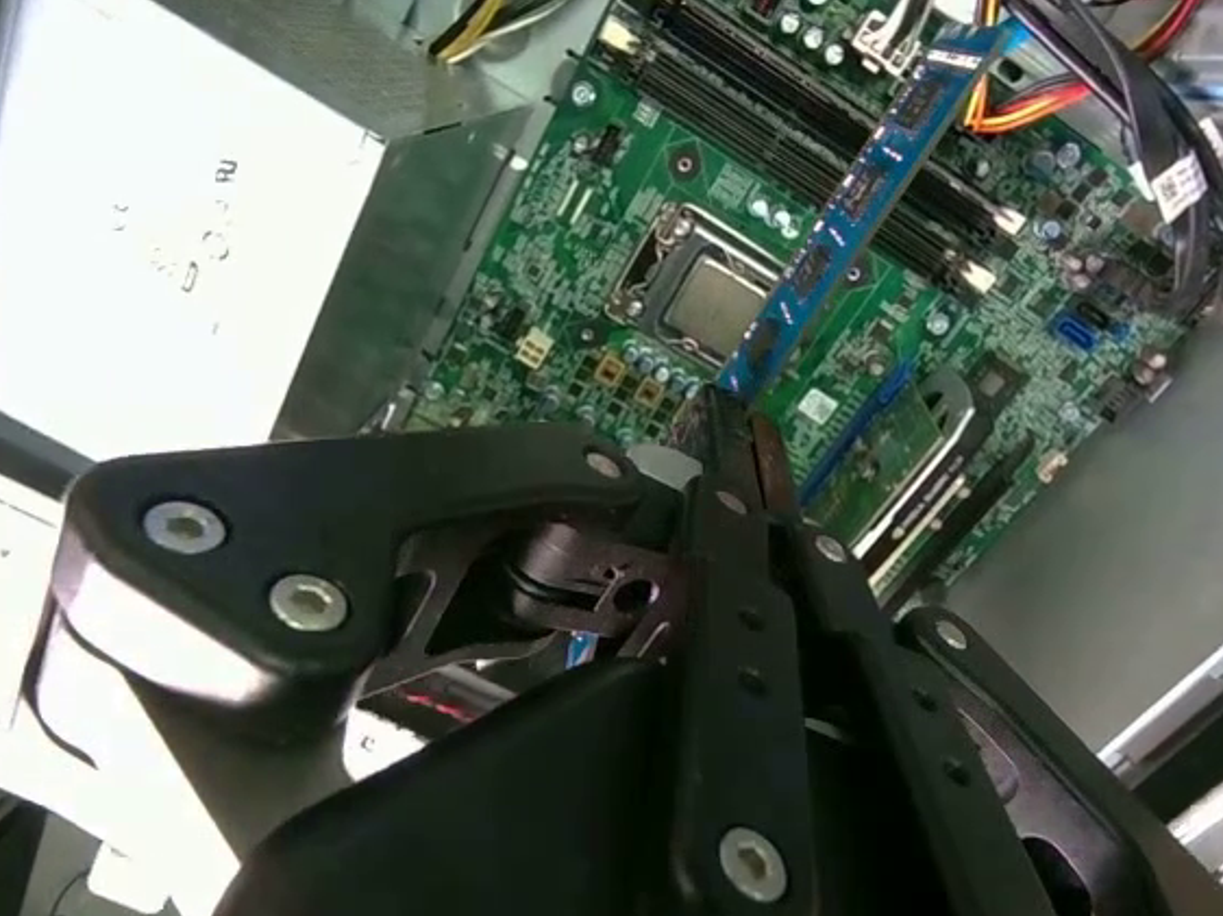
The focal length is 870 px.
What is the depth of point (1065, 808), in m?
0.10
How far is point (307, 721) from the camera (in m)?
0.07
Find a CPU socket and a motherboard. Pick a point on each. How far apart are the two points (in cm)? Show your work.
CPU socket: pixel (695, 286), depth ≈ 33.0 cm
Motherboard: pixel (984, 336), depth ≈ 33.5 cm
Gap across the image ≈ 11.4 cm
Depth gap = 33.5 - 33.0 = 0.5 cm
Straight-line distance = √(gap across the image² + depth gap²) = √(11.4² + 0.5²) = 11.4 cm
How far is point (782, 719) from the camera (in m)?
0.08
